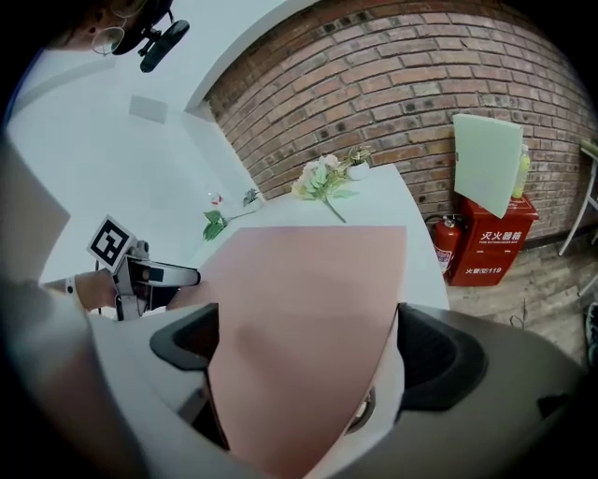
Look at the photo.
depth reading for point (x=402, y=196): 23.5 centimetres
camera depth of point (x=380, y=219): 22.0 centimetres
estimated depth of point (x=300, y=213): 36.9 centimetres
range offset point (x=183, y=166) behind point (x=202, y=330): 51.7 centimetres
